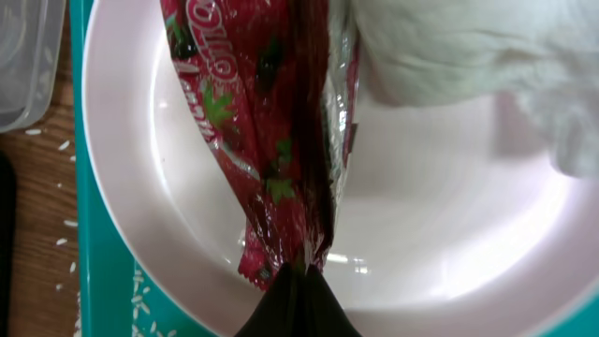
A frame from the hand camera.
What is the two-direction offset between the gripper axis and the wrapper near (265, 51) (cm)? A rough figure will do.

left: 1 cm and up: 6 cm

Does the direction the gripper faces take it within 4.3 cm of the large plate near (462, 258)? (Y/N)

N

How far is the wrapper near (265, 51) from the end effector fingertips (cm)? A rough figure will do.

about 7 cm

